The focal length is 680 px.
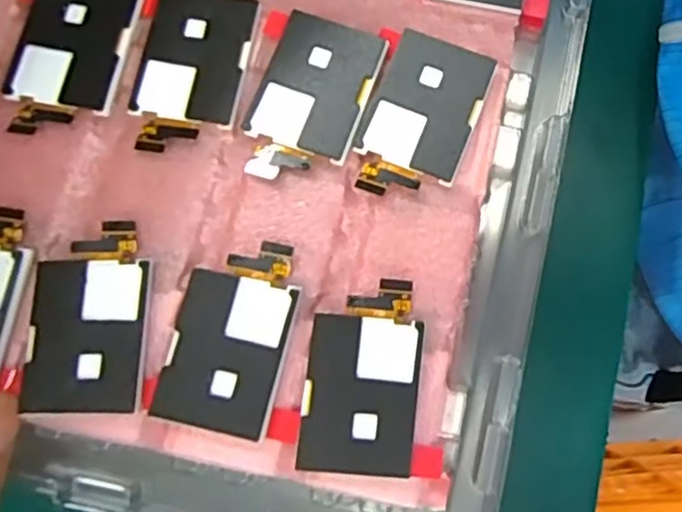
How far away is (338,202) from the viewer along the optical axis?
9.04 inches

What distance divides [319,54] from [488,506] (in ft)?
0.515

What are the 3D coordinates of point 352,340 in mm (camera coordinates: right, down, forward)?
(4, 26, 219)

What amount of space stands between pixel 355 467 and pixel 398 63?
0.425 feet

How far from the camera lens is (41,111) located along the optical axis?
0.793 ft

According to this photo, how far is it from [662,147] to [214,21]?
0.251m

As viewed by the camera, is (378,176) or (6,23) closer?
(378,176)

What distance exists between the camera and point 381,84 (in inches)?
8.98

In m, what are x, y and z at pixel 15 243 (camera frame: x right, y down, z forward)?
(-0.101, -0.006, 0.237)

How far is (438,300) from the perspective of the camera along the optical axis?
0.220 metres

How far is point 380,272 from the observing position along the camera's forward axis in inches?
8.71

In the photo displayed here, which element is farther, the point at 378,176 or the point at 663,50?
the point at 663,50

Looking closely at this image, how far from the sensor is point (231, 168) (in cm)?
23.9

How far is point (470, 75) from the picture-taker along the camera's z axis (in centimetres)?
22.4

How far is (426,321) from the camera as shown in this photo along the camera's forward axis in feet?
0.722

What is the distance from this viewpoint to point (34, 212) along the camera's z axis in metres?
0.241

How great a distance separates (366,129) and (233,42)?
56 mm

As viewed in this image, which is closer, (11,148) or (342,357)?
(342,357)

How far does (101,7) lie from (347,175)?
0.342 ft

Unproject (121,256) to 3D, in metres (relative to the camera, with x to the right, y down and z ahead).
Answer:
(-0.068, -0.001, 0.233)

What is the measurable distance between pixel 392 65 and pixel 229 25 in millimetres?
58
